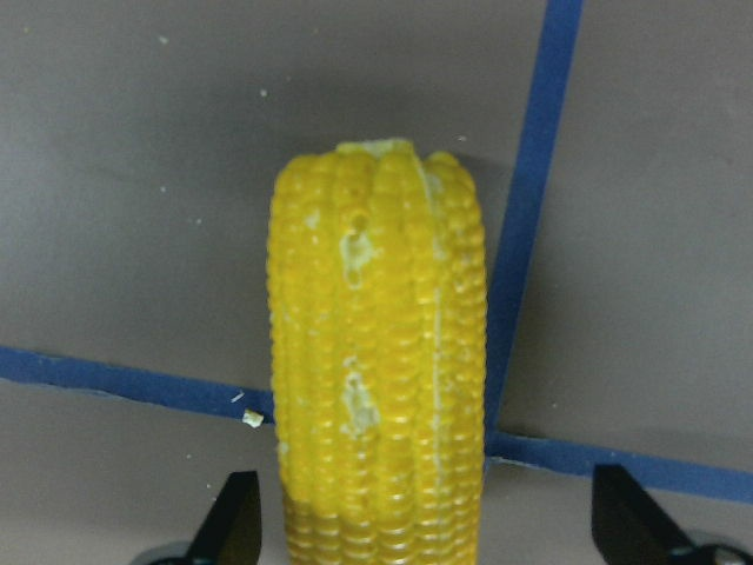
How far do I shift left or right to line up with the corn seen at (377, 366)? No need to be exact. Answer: left 13 mm
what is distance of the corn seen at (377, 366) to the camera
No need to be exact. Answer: 113 mm
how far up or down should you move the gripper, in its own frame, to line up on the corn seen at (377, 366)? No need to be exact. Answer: up 46 mm
